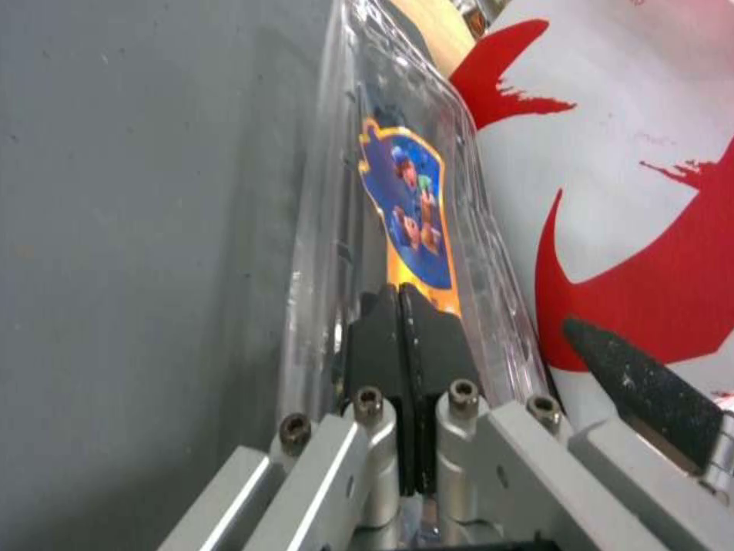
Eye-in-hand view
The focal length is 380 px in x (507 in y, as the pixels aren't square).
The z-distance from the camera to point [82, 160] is 9.7 cm.
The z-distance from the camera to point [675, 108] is 22.6 cm.
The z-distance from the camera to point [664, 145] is 22.8 cm.
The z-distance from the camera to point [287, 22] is 19.9 cm.
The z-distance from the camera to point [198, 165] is 12.2 cm.
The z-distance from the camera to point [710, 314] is 20.2 cm.
